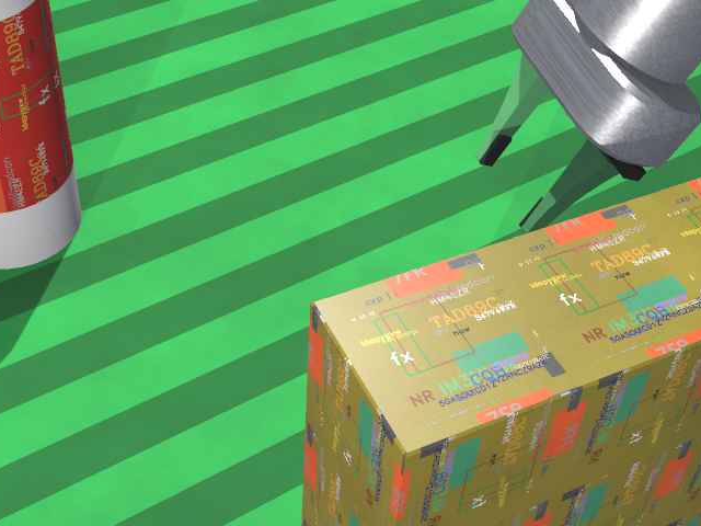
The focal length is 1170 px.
Of the surface at (x=139, y=369) and the surface at (x=576, y=398), the more distant from the viewpoint is the surface at (x=139, y=369).
From the viewpoint of this photo, the surface at (x=318, y=457) is 38.7cm away.
The surface at (x=682, y=256) lies at roughly 36.8cm from the camera.
The distance from the surface at (x=139, y=369) to the surface at (x=576, y=398) is 30.0cm.
Seen from the camera, the surface at (x=343, y=449) lies at a depth of 35.8cm.
The distance between the lens and the surface at (x=636, y=389) is 34.4cm.
From the viewpoint of this photo, the surface at (x=10, y=48) is 53.4cm away.
